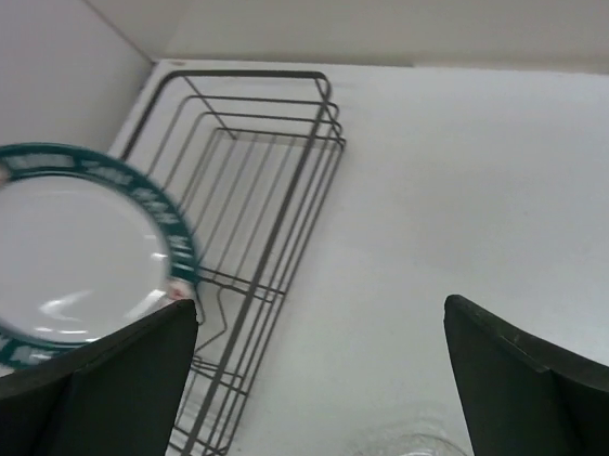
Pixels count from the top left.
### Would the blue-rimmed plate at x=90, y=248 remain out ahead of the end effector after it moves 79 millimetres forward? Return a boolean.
True

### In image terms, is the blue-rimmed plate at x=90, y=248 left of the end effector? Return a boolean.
True

